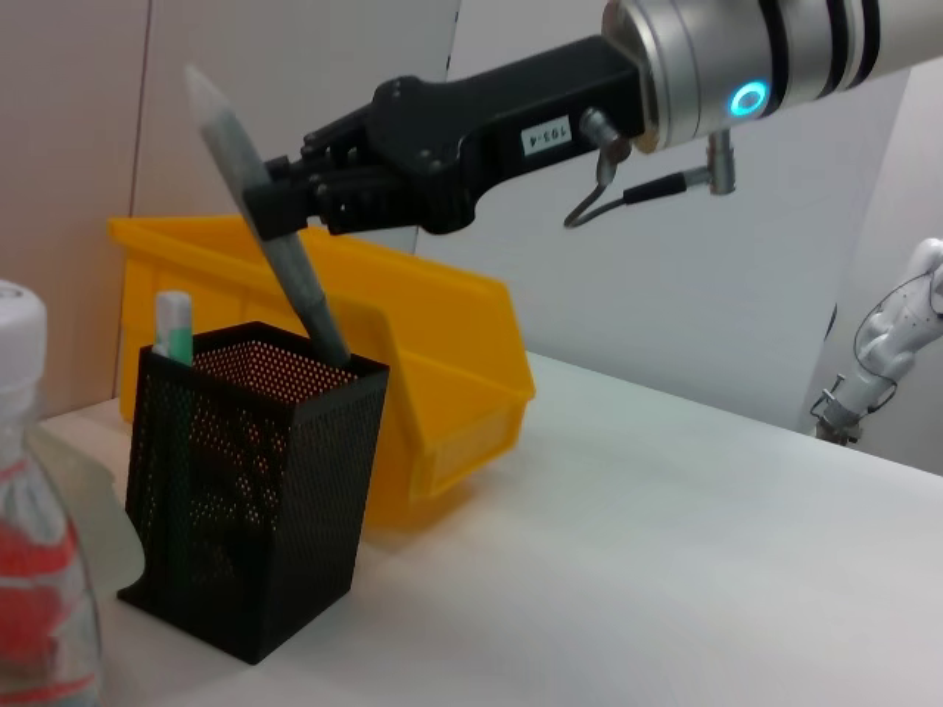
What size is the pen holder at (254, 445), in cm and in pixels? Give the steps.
Physical size ≈ 13.5 cm
Edge pixels: (213, 646), (271, 327)
Apparent size = sqrt((271 - 213)^2 + (646 - 327)^2) = 324 px
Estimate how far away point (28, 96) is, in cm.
44.9
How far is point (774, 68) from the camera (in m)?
0.31
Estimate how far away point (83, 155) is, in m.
0.49
